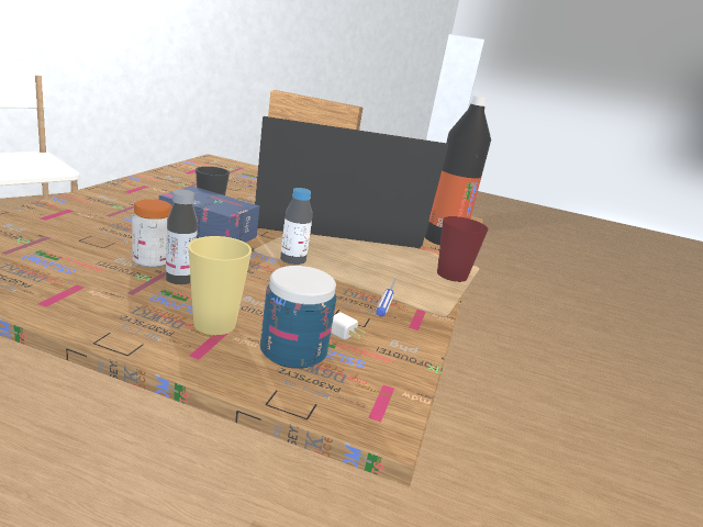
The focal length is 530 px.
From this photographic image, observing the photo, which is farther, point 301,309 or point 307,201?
point 307,201

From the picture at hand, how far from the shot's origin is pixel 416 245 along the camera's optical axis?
43.92 inches

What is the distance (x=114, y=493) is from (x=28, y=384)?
1.902 feet

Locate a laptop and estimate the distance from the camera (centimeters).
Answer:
(348, 180), 103.9 centimeters

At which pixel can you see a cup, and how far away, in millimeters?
(459, 247), 952 millimeters

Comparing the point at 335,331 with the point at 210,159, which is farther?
the point at 210,159

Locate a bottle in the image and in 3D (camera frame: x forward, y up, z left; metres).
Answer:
(460, 168), at (1.096, 0.194, -0.222)

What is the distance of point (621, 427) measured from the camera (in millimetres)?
2067

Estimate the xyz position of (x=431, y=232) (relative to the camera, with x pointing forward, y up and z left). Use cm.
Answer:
(117.0, 6.8, -17.3)

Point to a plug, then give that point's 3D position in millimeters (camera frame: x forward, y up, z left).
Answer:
(345,327), at (726, -87, 8)

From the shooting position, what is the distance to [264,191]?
1.04 metres

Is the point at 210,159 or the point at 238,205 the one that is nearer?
the point at 238,205

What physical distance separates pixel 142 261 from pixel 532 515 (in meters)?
1.36

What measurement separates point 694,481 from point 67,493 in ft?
6.47

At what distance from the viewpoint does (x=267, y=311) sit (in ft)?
2.10

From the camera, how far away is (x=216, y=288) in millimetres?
658

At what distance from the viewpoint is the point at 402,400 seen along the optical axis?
0.63 meters

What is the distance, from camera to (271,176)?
3.368ft

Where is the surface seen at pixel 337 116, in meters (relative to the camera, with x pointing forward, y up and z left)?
(2.599, 0.715, 0.067)

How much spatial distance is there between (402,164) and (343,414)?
576 millimetres

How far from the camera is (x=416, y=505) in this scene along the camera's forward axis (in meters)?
1.54
